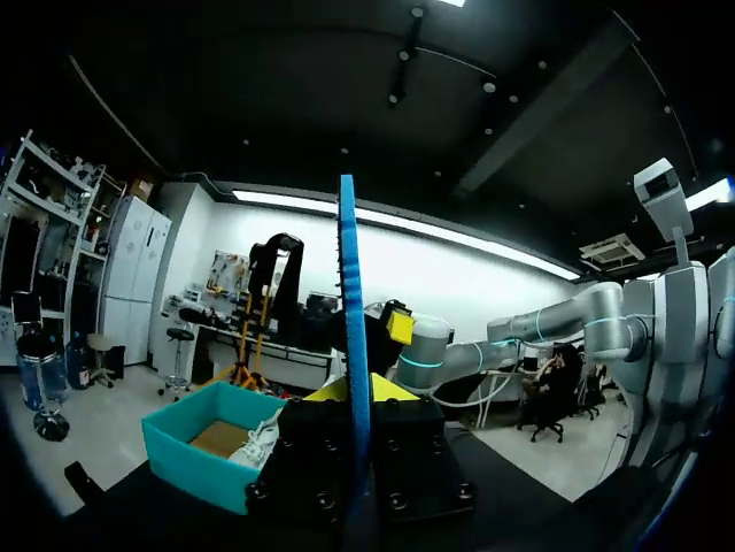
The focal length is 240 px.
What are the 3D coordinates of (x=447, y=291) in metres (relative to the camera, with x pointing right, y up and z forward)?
(1.182, -0.136, 3.358)

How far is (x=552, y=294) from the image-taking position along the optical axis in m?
3.60

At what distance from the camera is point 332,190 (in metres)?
3.05

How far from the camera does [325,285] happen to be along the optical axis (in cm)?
320.1

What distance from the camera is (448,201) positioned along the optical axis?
3211 millimetres

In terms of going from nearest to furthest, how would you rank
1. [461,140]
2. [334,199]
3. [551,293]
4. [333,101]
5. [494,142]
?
[494,142] < [333,101] < [461,140] < [334,199] < [551,293]

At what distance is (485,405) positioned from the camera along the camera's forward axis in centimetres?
294.8

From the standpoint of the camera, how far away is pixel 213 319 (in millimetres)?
2569

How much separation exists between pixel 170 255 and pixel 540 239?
563.3cm

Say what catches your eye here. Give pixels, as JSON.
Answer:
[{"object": "insole", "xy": [351, 309]}]

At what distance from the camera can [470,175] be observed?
2.48 metres

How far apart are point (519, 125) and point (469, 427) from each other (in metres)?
3.34

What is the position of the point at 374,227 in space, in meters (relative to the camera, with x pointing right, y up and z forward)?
(0.138, 0.777, 3.382)

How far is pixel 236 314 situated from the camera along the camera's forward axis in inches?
100.48

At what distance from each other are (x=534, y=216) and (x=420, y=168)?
7.330 ft

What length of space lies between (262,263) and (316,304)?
825 millimetres

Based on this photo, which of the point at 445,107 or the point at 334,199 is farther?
the point at 334,199

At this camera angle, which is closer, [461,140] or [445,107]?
[445,107]
